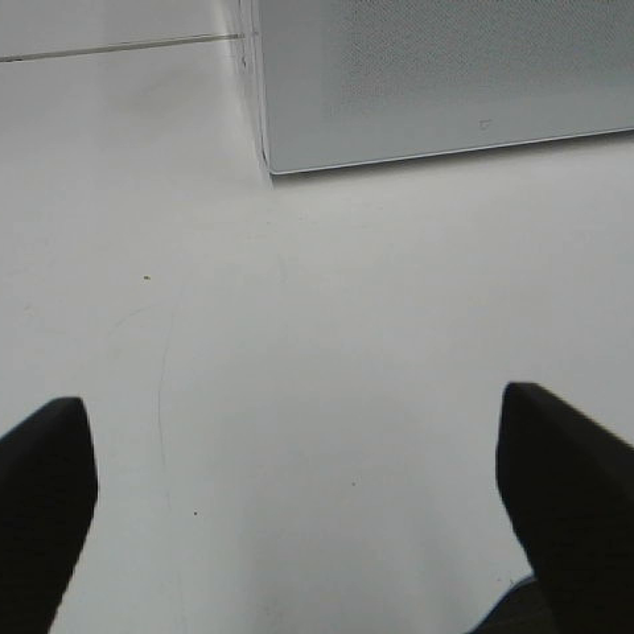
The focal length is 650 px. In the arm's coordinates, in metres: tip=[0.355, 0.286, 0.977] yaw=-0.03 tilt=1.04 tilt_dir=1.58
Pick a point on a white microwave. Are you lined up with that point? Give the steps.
White microwave: pixel (358, 82)
Where the gripper would land, going straight down: below the image
Error right in the image ≈ 0.039 m
Error up in the image ≈ 0.365 m
Image right, in the arm's axes = (cos(yaw), sin(yaw)) = (cos(-0.03), sin(-0.03)) = (1.000, -0.030)
Image up, in the arm's axes = (-sin(yaw), cos(yaw)) = (0.030, 1.000)
Move = error right × image right + error up × image up = 0.039 × (1.000, -0.030) + 0.365 × (0.030, 1.000) = (0.050, 0.364) m
Goal = tip + move = (0.355, 0.286) + (0.050, 0.364) = (0.405, 0.650) m
Distance to move = √(0.050² + 0.364²) = 0.367 m
Lined up (within 0.02 m)? 0.367 ≥ 0.02, so no
